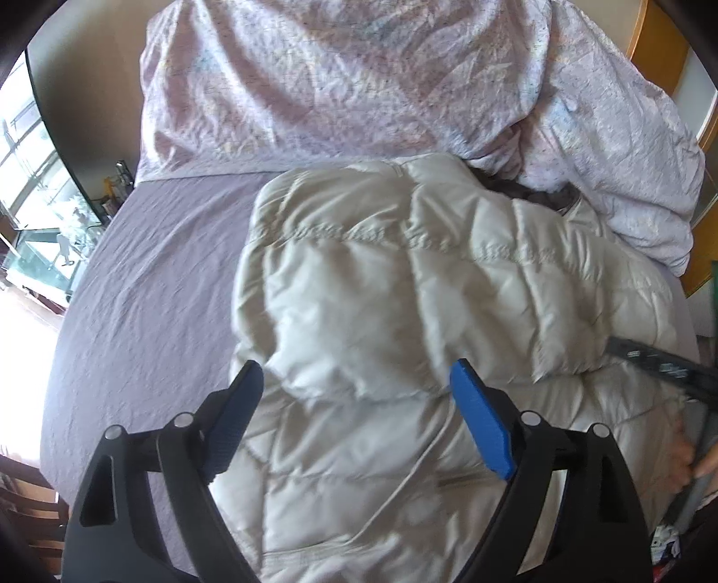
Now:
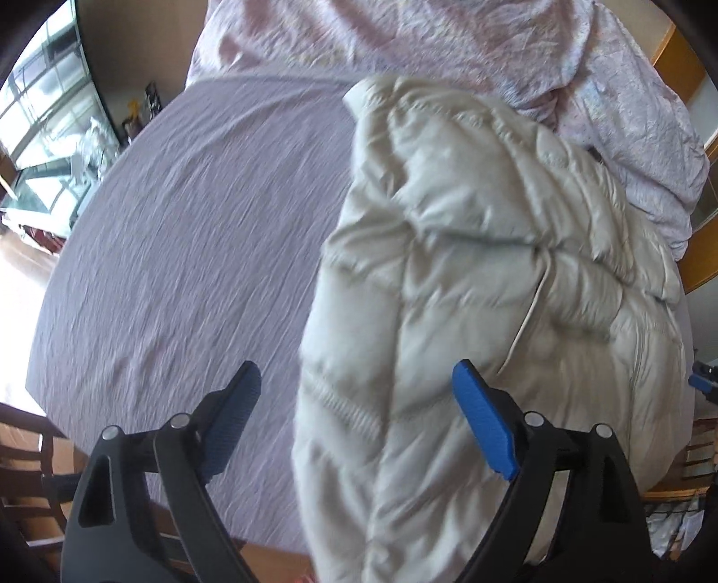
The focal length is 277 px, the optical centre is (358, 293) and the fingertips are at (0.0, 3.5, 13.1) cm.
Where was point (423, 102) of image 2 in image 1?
[310, 222]
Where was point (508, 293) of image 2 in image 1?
[378, 466]
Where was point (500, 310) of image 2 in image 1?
[363, 485]
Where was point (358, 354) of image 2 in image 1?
[235, 510]
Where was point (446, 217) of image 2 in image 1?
[313, 390]
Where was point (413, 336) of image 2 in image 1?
[275, 503]
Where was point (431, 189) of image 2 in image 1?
[295, 362]
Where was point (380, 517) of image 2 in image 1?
out of view
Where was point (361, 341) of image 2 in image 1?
[237, 501]
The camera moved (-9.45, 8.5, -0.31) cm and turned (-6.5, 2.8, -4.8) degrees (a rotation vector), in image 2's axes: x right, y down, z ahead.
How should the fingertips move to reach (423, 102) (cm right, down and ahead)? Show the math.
Same point in image 1: (310, 222)
Lens distortion: too large to triangulate
Depth by eye ≈ 18.8 cm
Right of the camera ≈ 5.5 cm
Down from the camera ≈ -16.1 cm
From the fingertips = (right, down, depth) − fingertips = (5.5, -16.1, 18.8) − (0.0, 3.5, 13.1) = (5.5, -19.6, 5.7) cm
If I closed now, would that point be between the fingertips? no
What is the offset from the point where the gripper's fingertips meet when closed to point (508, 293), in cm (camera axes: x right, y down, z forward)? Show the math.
Same point in image 1: (378, 466)
Lens distortion: too large to triangulate
Depth by eye ≈ 15.0 cm
Right of the camera ≈ 9.1 cm
Down from the camera ≈ 0.0 cm
From the fingertips = (right, down, depth) − fingertips = (9.1, 0.0, 15.0) − (0.0, 3.5, 13.1) = (9.1, -3.5, 1.9) cm
If I closed now, would that point be between the fingertips? no
